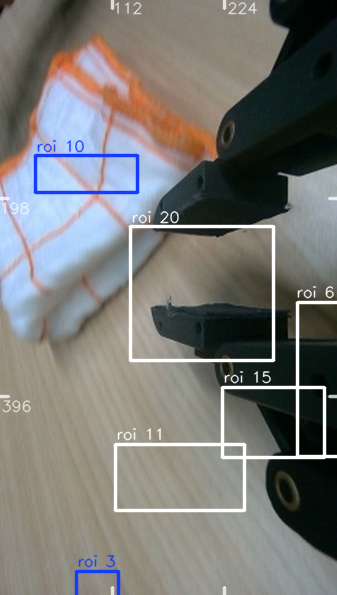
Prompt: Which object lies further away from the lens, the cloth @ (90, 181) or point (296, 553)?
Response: the cloth @ (90, 181)

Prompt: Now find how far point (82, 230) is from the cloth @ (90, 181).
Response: around 2.6 cm

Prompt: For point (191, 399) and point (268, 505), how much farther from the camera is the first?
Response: around 2.2 cm

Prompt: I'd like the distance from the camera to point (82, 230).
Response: around 14.5 cm

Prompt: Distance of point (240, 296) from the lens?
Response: around 11.8 cm

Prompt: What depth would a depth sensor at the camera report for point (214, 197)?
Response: around 7.3 cm

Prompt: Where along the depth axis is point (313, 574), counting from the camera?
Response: around 8.7 cm

